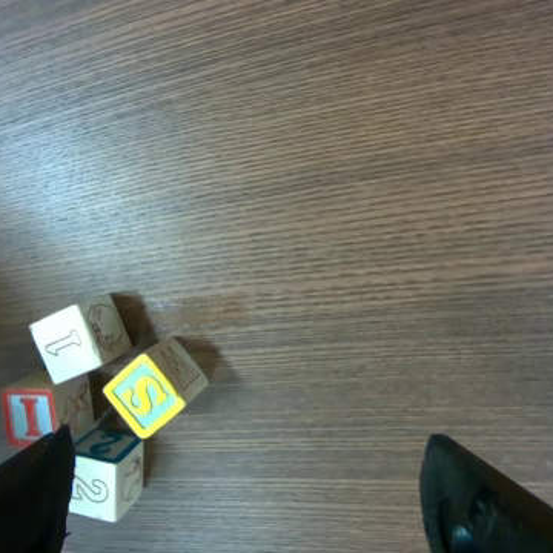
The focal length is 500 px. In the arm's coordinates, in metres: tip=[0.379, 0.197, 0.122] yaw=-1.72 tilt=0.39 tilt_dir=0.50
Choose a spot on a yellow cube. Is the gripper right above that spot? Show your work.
Yellow cube: at (162, 381)
Spot straight below the gripper: (319, 319)
Gap right in the image ≈ -0.063 m
Gap up in the image ≈ -0.025 m
Image right, in the arm's axes = (cos(yaw), sin(yaw)) = (cos(-1.72), sin(-1.72)) = (-0.149, -0.989)
Image up, in the arm's axes = (-sin(yaw), cos(yaw)) = (0.989, -0.149)
Move = gap right × image right + gap up × image up = -0.063 × (-0.149, -0.989) + (-0.025) × (0.989, -0.149) = (-0.015, 0.066) m
Target = tip + move = (0.379, 0.197) + (-0.015, 0.066) = (0.364, 0.263) m
Length of the move = √((-0.015)² + 0.066²) = 0.068 m
Lined up (within 0.02 m)? 0.068 ≥ 0.02, so no
